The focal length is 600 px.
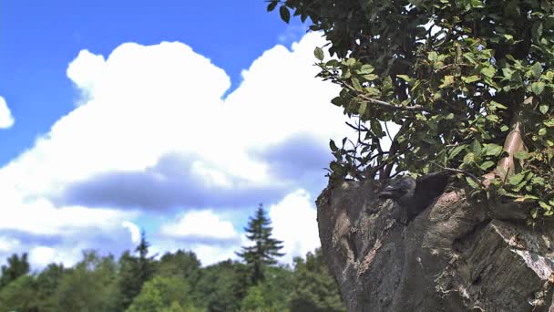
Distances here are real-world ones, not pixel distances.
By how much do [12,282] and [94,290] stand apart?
9.85 m

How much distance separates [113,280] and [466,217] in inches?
2772

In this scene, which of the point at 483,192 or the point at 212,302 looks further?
the point at 212,302

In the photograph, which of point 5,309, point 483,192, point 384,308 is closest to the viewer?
point 483,192

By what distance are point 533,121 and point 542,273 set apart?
108 centimetres

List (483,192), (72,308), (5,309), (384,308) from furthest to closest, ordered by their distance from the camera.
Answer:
1. (72,308)
2. (5,309)
3. (384,308)
4. (483,192)

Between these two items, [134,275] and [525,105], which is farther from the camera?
[134,275]

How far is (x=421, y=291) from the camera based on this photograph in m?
4.16

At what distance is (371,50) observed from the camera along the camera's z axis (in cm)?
515

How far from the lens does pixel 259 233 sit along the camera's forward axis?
2527 inches

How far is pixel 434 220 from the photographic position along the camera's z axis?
155 inches

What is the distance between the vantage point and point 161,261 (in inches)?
2992

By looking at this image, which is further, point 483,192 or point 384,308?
point 384,308

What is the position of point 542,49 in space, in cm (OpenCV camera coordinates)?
(193, -77, 436)

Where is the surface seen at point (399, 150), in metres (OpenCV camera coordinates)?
(1.05, -0.05, 5.13)

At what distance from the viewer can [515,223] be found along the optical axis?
3.93m

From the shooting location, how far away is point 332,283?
142 feet

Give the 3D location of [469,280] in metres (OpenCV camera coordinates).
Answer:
(1.28, 0.83, 3.99)

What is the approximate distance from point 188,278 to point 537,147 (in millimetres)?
68233

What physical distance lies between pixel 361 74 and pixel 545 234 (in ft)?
5.68

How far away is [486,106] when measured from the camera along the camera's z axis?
4359 millimetres

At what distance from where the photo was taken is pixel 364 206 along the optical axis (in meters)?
5.07

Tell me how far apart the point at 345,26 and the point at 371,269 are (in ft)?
7.08
